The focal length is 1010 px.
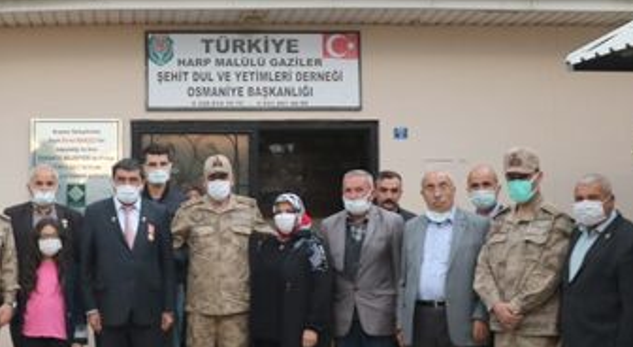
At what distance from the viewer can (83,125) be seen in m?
8.65

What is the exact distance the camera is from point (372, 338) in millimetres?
6310

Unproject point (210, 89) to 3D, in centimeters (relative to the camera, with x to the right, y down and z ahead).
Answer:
(-92, -73, 879)

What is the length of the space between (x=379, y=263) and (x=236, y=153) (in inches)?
114

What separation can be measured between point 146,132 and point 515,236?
4.03m

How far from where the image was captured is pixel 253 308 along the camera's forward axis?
634 centimetres

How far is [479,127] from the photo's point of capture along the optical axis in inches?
363

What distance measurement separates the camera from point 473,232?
19.9 feet

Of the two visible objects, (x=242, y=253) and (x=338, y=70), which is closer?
(x=242, y=253)

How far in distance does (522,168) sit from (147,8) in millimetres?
3828

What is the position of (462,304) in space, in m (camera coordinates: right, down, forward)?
(0.84, 0.76, 5.97)

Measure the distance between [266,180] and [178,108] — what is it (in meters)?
1.60

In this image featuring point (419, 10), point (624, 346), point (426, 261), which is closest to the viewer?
point (624, 346)

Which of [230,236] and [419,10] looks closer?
[230,236]

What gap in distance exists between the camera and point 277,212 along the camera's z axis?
6.33m

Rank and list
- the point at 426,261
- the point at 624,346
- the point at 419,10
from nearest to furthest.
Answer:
the point at 624,346, the point at 426,261, the point at 419,10

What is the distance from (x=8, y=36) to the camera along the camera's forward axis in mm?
8635

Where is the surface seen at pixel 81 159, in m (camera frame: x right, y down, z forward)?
(-2.02, -0.13, 8.60)

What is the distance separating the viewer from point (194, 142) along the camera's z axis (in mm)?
8903

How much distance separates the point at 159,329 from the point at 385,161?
3420 mm

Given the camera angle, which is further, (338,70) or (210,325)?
(338,70)

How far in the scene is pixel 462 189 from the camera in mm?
9161

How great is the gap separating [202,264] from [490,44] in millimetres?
4119
